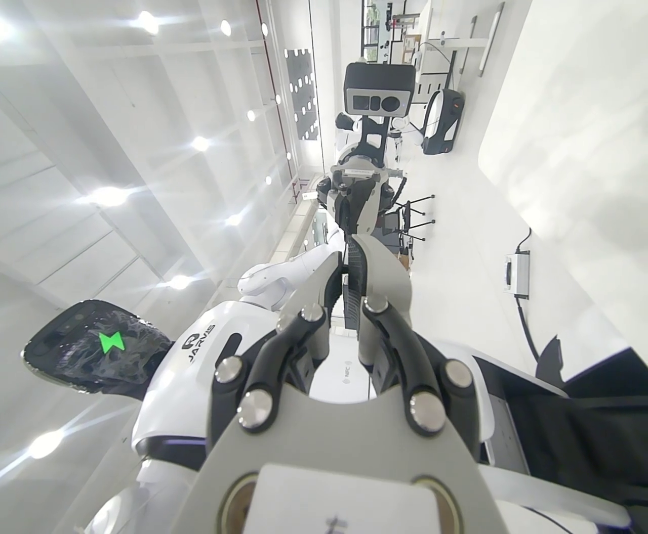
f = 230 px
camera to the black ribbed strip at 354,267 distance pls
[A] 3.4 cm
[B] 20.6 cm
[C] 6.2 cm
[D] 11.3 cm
D
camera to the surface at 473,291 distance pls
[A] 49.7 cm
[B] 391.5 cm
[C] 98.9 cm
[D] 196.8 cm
D
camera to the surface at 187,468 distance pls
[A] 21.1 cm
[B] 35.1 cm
B
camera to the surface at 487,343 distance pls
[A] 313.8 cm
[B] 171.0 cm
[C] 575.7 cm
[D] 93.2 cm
B
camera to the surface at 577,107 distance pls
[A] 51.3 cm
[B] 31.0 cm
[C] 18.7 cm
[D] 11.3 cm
B
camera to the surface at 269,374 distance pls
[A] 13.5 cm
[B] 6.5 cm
B
